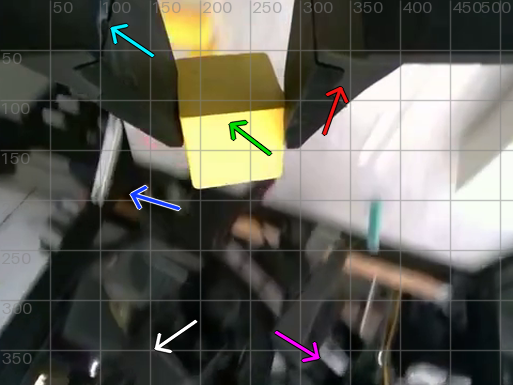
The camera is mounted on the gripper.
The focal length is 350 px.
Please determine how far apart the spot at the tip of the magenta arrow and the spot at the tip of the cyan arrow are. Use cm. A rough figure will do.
21

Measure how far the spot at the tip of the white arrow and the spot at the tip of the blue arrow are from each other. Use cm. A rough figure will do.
58

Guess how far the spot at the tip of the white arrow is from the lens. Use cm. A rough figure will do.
20

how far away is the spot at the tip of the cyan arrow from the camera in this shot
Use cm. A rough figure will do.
7

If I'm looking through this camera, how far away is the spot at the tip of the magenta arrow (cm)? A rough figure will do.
21

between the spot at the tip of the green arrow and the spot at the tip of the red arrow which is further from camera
spot at the tip of the green arrow

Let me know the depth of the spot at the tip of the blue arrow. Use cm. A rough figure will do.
74

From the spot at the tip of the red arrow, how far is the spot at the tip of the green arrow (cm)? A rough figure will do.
4

